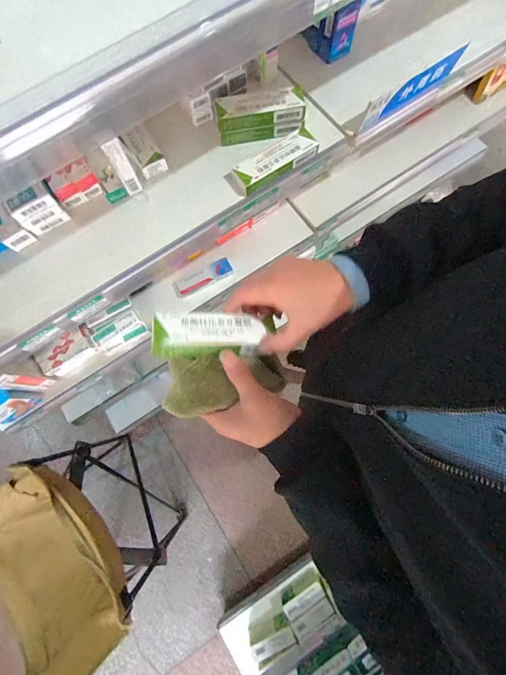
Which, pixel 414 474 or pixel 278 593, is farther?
pixel 278 593

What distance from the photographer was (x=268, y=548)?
122.6 cm

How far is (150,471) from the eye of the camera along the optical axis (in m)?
1.250

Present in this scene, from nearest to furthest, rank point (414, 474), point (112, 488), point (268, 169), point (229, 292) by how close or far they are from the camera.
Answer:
point (414, 474) < point (268, 169) < point (229, 292) < point (112, 488)

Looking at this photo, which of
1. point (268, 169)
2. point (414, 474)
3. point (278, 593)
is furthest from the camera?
point (278, 593)

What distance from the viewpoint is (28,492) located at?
89.6cm

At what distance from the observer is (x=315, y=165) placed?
0.511 meters

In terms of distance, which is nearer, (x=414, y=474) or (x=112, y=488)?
(x=414, y=474)

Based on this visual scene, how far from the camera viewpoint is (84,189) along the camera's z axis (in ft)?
1.574

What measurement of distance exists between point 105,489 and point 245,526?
569 mm

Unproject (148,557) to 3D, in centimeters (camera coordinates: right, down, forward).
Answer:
(-30.0, 62.7, 92.6)

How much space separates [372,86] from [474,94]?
1.633ft

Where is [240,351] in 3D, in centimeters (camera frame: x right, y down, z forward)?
(-1.5, 1.5, 36.3)

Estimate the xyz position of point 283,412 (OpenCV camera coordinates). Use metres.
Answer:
(0.030, 0.075, 0.325)

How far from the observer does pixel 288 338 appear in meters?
0.334

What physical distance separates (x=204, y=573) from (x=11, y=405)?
0.981 metres

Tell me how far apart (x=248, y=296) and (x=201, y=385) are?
4.20 inches

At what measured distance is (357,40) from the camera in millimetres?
558

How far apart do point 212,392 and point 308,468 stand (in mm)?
125

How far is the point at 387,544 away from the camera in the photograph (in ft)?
0.922

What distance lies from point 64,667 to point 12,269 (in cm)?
104.4

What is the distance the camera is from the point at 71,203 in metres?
0.493

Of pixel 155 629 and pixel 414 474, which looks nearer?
pixel 414 474
